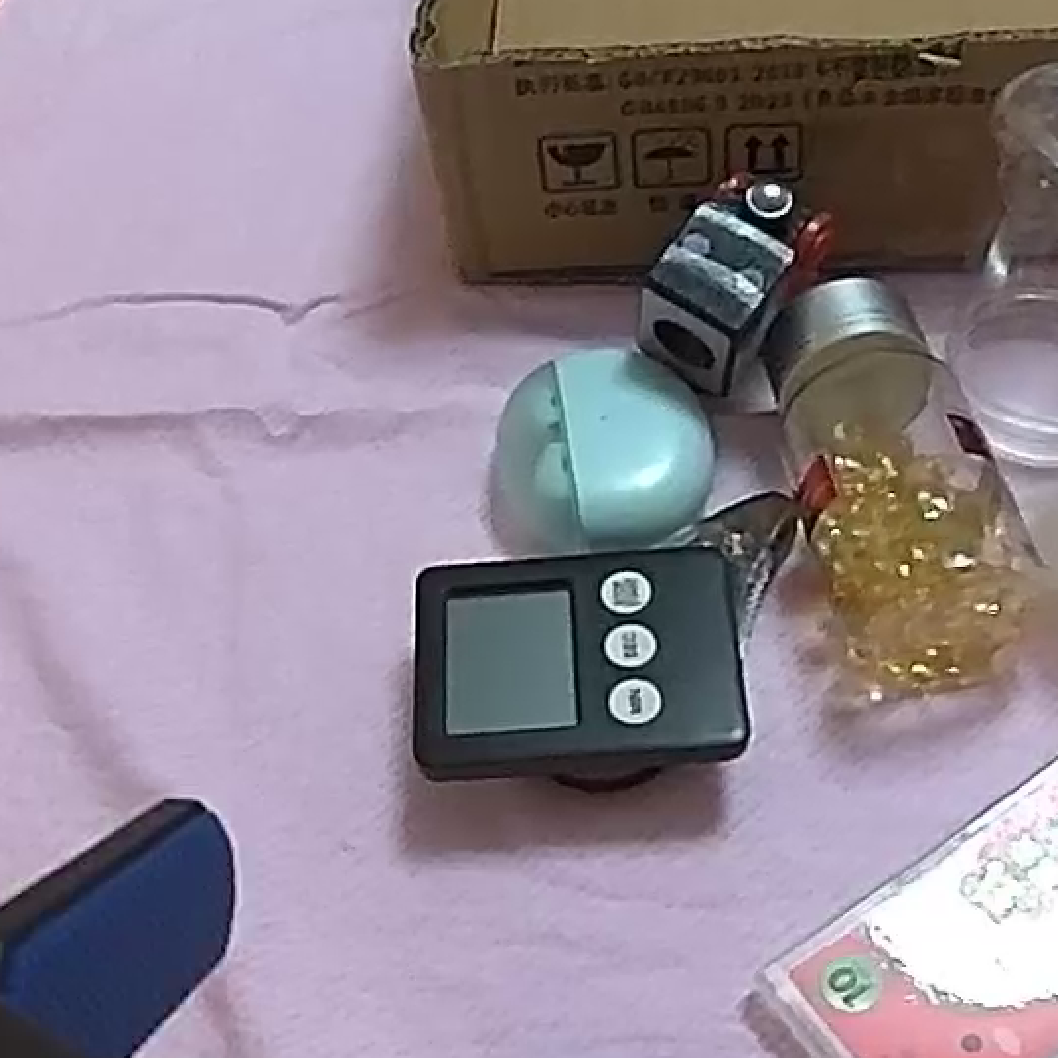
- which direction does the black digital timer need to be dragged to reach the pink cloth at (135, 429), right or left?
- Left
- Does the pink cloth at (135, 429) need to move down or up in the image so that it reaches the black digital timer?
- Down
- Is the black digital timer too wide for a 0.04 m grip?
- Yep
